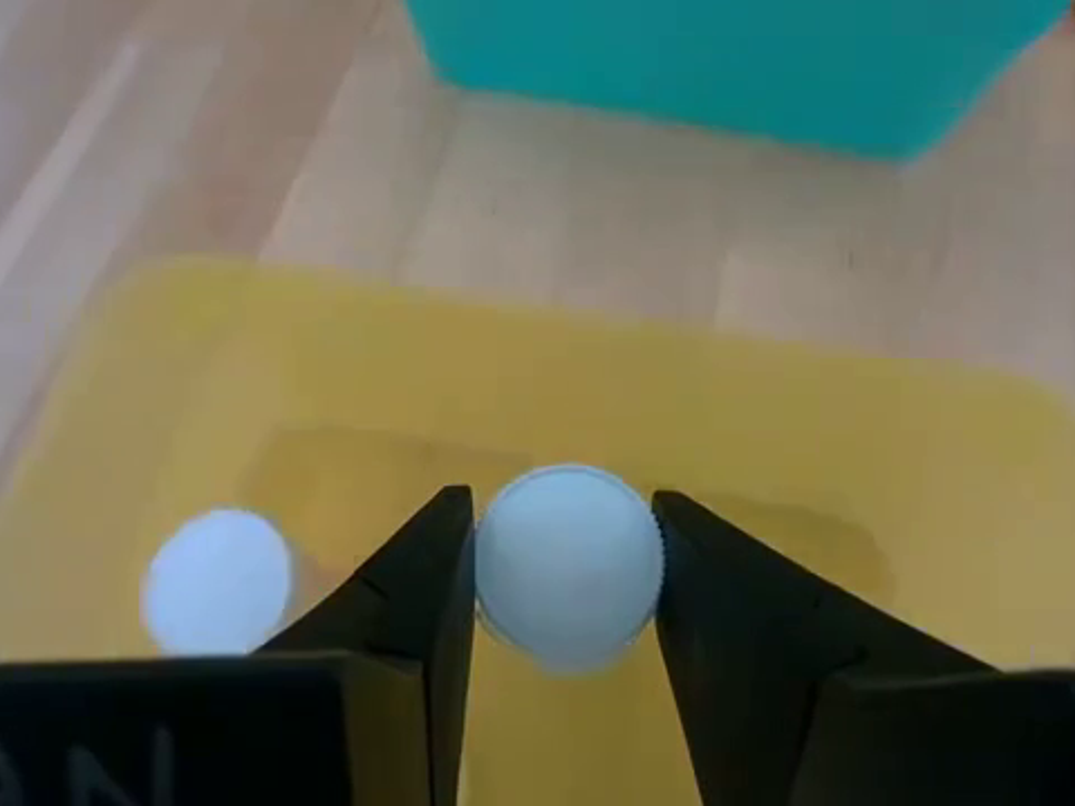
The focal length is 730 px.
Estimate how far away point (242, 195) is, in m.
0.242
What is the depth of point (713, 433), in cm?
16.9
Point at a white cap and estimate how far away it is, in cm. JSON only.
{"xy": [569, 558], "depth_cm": 9.9}
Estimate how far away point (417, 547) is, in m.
0.086
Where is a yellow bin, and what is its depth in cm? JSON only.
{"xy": [301, 395], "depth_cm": 19.3}
